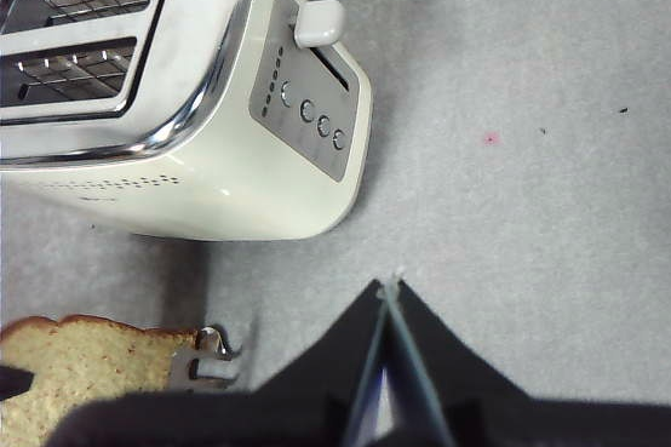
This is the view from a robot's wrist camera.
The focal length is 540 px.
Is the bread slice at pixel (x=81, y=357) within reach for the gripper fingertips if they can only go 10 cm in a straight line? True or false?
False.
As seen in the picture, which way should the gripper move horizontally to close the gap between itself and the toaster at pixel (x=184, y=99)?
Left.
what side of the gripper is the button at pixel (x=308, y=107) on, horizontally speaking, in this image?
Left.
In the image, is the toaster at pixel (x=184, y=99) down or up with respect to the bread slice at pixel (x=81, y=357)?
Up.
